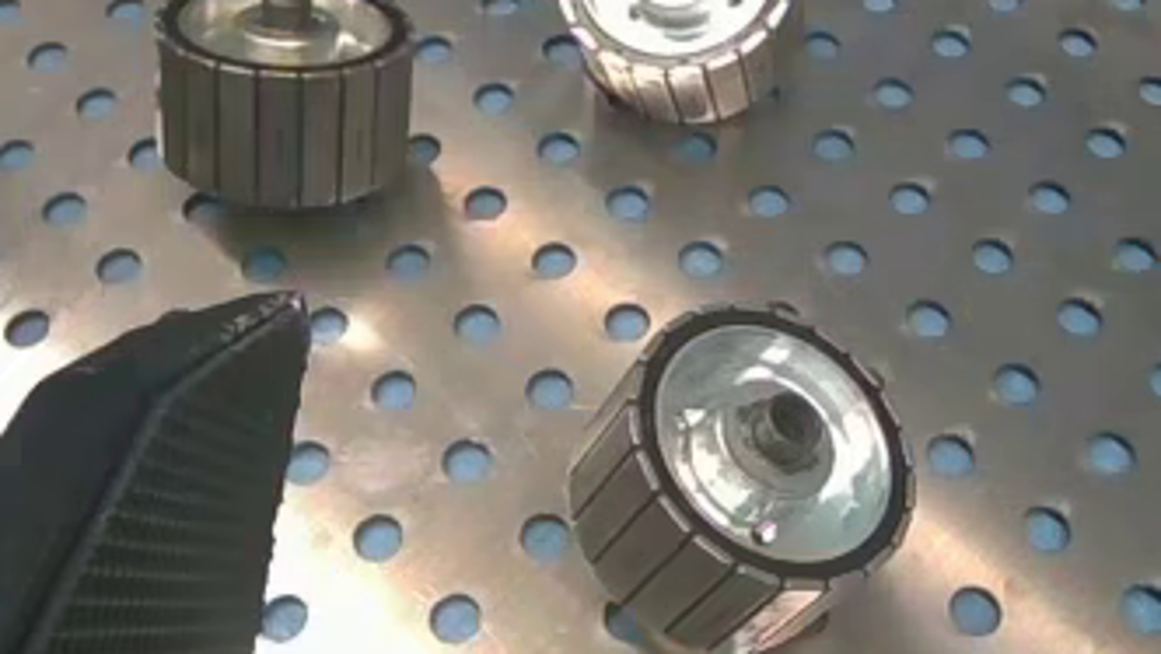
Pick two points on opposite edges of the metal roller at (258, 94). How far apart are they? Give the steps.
Actual span ~ 3.9 cm
Endpoints: (159, 94), (410, 94)
Span in pixels = 410 - 159 = 251 px
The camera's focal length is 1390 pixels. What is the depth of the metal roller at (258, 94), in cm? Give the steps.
Distance = focal length * actual span / span in pixels = 1390 * 3.9 / 251 = 21.6 cm
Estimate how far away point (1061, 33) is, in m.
0.270
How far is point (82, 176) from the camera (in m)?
0.240
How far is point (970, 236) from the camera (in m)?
0.238
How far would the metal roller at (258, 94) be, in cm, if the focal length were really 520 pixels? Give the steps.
Distance = focal length * actual span / span in pixels = 520 * 3.9 / 251 = 8.1 cm
